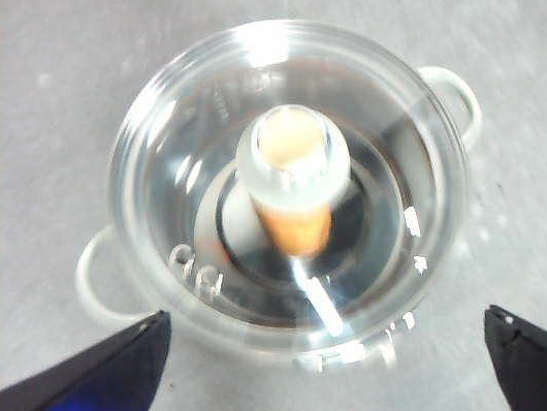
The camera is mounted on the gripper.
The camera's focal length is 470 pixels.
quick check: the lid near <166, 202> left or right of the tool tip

left

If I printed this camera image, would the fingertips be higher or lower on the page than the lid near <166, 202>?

lower

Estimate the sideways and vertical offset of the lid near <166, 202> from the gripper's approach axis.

left 119 millimetres; down 31 millimetres

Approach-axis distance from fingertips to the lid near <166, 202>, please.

about 215 millimetres

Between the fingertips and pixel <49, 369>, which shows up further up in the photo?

the fingertips

